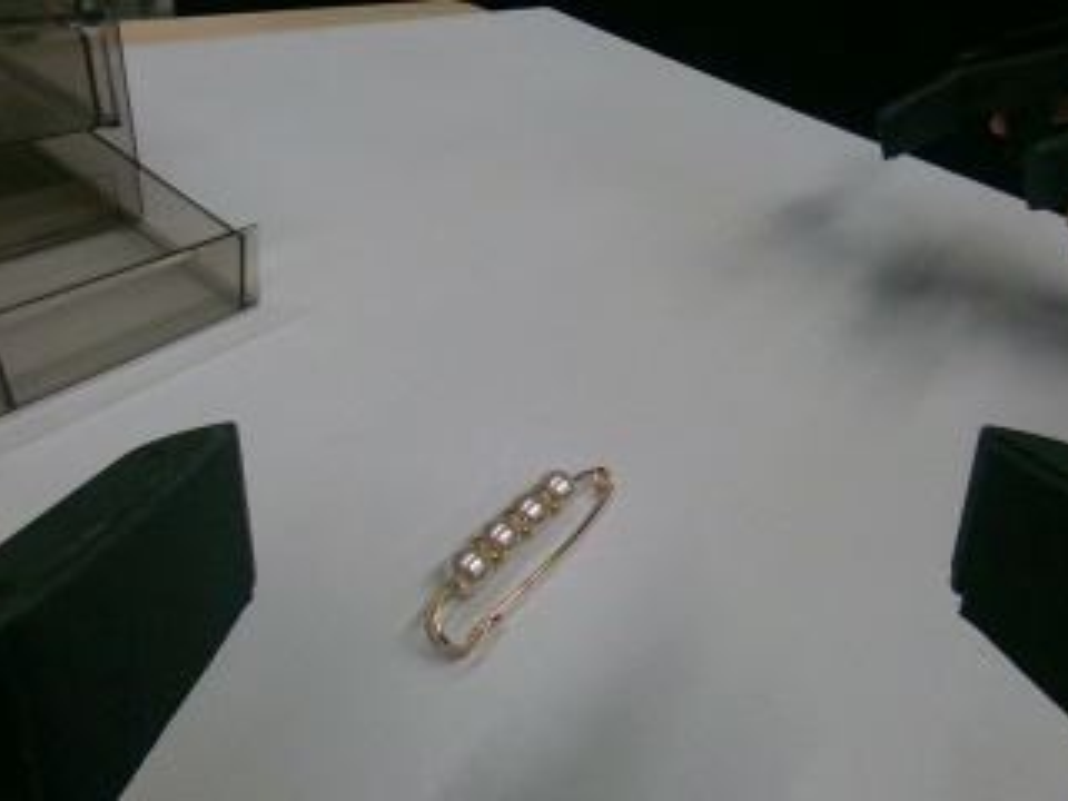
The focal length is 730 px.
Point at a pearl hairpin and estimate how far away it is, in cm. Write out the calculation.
Location: (539, 505)
Edge pixels: (484, 524), (543, 578)
Apparent span = √((543 − 484)² + (578 − 524)²) = 80 px
True span ≈ 2.1 cm
Distance from the camera = focal length × true span ÷ apparent span = 730 × 2.1 ÷ 80 = 19.2 cm
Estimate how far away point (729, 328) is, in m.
0.303
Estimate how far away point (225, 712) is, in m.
0.150
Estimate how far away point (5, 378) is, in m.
0.183
